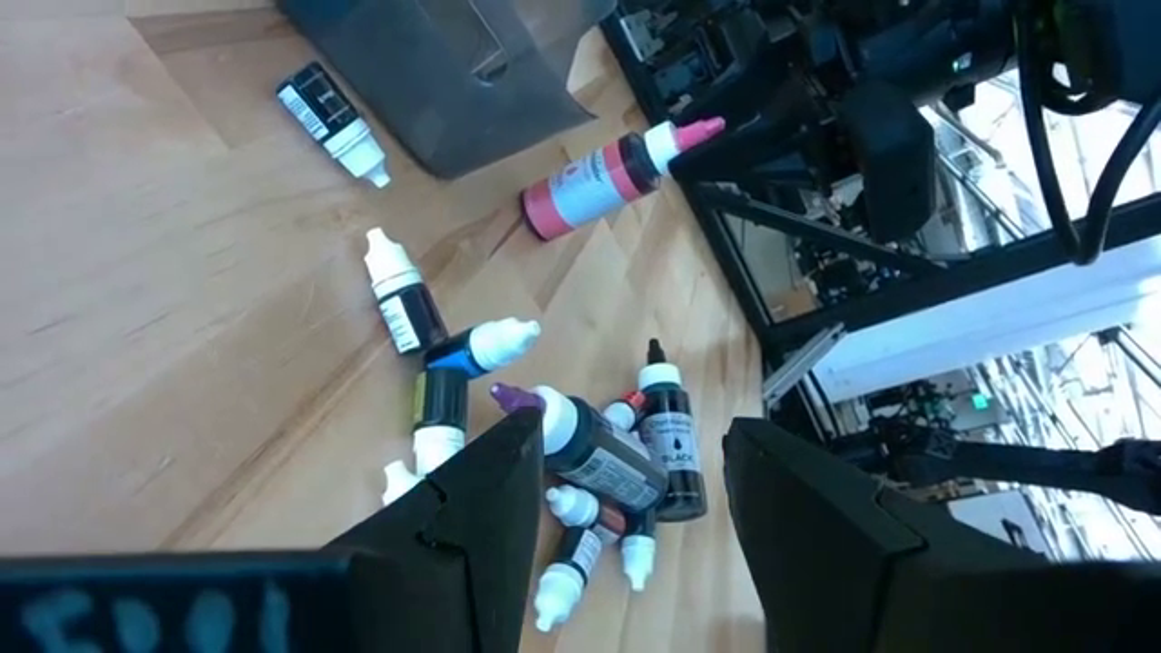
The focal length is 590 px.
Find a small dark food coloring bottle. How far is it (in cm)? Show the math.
Position in the image: (594, 454)
Edge pixels: (554, 472), (597, 414)
Apparent size = √((597 - 554)² + (472 - 414)²) = 72 px
Physical size ≈ 2.7 cm
Distance = focal length · physical size / apparent size = 590 · 2.7 / 72 = 22.1 cm
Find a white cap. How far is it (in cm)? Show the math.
Position in the image: (501, 338)
Edge pixels: (473, 352), (540, 329)
Apparent size = √((540 - 473)² + (352 - 329)²) = 71 px
Physical size ≈ 2.2 cm
Distance = focal length · physical size / apparent size = 590 · 2.2 / 71 = 18.3 cm
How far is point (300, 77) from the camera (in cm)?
17.3
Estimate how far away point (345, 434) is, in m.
0.158
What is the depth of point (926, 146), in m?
0.221
